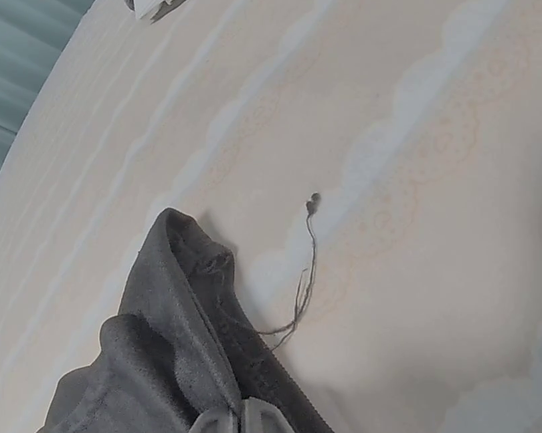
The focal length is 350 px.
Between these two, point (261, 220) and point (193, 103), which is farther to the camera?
point (193, 103)

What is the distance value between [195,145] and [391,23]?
10.9 cm

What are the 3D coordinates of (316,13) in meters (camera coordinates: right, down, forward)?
(0.023, -0.096, 0.151)

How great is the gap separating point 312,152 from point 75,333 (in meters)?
0.186

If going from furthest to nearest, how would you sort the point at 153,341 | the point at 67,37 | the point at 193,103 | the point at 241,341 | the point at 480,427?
1. the point at 67,37
2. the point at 193,103
3. the point at 153,341
4. the point at 241,341
5. the point at 480,427

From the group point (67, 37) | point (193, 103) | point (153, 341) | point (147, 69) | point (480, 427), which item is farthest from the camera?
point (67, 37)

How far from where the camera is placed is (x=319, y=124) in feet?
0.421

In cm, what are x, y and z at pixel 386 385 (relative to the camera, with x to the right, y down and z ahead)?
(3.1, 4.3, 8.2)

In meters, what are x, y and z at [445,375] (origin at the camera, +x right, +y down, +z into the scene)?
(0.042, 0.037, 0.074)

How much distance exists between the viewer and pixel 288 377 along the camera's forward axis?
3.83 inches

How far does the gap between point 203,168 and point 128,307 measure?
7.4 cm

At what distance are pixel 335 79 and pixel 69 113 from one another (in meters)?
0.466

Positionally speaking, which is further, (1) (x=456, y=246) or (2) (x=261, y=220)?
(2) (x=261, y=220)

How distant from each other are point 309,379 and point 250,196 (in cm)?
7.3

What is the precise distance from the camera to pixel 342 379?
9.0cm

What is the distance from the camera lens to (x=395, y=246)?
0.095m

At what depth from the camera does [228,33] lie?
0.648 ft

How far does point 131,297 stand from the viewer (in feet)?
0.448

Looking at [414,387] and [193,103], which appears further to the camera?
[193,103]

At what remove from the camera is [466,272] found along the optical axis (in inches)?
3.16

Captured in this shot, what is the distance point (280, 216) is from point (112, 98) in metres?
0.265

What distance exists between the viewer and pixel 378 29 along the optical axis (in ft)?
0.408

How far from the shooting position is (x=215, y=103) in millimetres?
178
